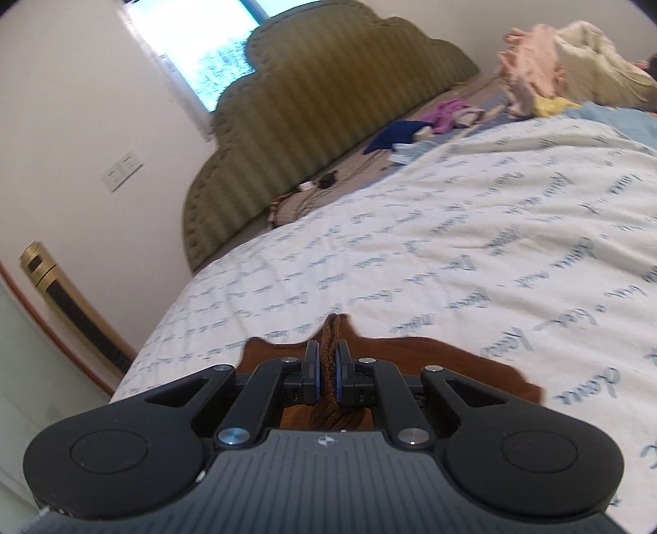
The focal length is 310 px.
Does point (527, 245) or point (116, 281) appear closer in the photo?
point (527, 245)

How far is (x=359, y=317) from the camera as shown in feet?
1.114

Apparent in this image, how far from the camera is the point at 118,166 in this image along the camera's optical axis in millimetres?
981

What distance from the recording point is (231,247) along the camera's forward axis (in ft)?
4.000

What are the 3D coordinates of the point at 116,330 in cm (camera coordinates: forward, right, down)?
(110.2, -90.9, 24.2)

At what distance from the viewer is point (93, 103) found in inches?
33.58

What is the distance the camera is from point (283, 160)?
3.990 feet

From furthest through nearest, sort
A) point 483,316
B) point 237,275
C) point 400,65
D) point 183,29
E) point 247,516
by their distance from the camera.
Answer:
point 400,65
point 183,29
point 237,275
point 483,316
point 247,516

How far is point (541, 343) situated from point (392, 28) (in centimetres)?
178.4

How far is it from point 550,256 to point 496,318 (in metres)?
0.087

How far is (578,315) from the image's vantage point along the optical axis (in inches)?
6.87

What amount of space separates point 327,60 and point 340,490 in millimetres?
1525

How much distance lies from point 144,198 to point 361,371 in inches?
49.56

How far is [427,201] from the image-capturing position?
1.441 feet

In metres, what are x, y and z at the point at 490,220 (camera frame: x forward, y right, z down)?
(0.315, 0.193, -0.062)

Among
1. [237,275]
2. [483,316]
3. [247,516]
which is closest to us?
[247,516]

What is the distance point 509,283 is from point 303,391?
0.773 feet

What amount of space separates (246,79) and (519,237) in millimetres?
1231

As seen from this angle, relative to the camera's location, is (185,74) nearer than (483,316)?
No

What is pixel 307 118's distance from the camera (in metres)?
1.212

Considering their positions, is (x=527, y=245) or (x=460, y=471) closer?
(x=460, y=471)

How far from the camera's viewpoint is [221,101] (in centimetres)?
105.5

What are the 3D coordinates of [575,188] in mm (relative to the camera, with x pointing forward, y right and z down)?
(251, 285, -98)
